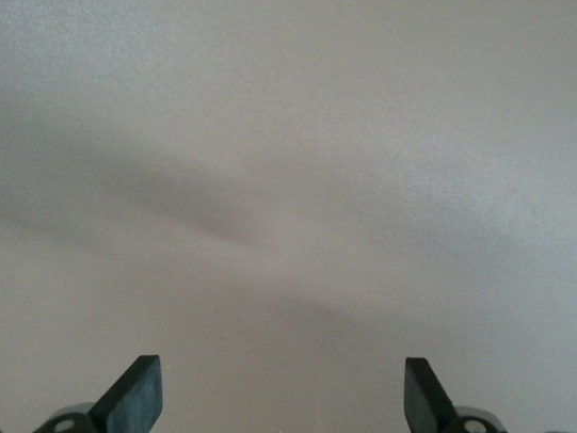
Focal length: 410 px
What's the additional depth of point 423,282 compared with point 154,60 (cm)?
About 4.4 centimetres
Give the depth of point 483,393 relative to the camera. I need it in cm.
About 30.2 centimetres
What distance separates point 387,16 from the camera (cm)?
About 23.1 centimetres
